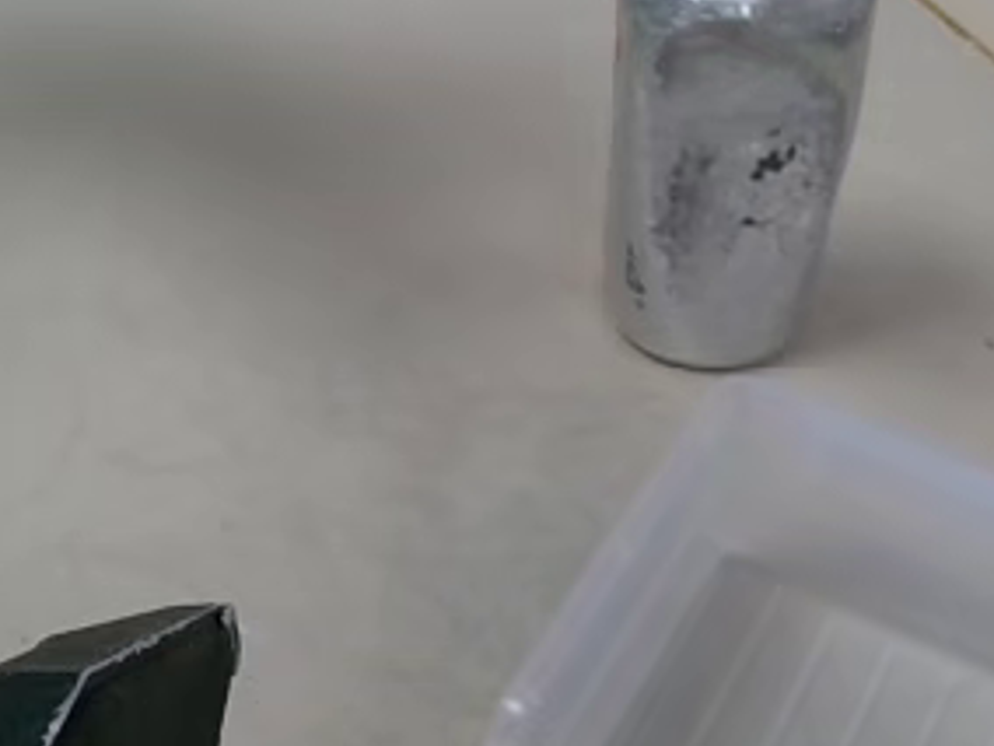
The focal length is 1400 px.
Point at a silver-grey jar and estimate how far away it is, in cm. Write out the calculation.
Location: (743, 47)
Edges: (614, 100), (858, 106)
Span in the image = sqrt((858 - 614)^2 + (106 - 100)^2) = 244 px
True span ≈ 5.1 cm
Depth = focal length * true span / span in the image = 1400 * 5.1 / 244 = 29.3 cm
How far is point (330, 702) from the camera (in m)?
0.272
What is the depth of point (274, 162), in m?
0.377
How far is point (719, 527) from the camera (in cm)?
29.8
